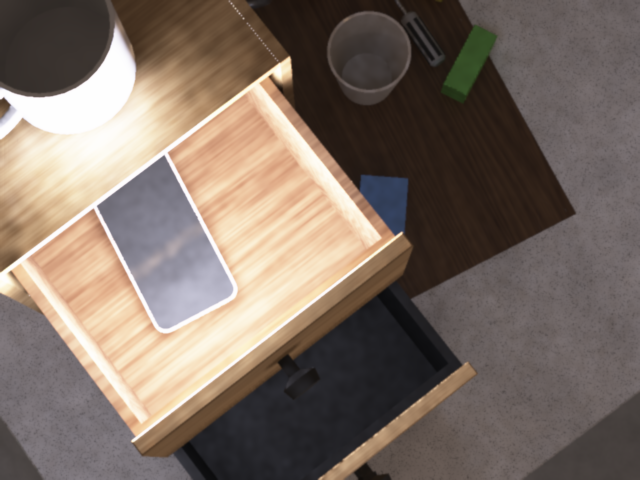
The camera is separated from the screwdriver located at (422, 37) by 5 feet.
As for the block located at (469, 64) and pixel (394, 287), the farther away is the block located at (469, 64).
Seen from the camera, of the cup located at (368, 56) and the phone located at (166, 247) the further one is the cup.
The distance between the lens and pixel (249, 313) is 4 feet.
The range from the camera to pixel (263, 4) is 5 feet.
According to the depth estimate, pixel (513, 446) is 5 feet from the camera.
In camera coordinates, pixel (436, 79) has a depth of 5 feet.
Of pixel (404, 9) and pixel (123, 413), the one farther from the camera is pixel (404, 9).
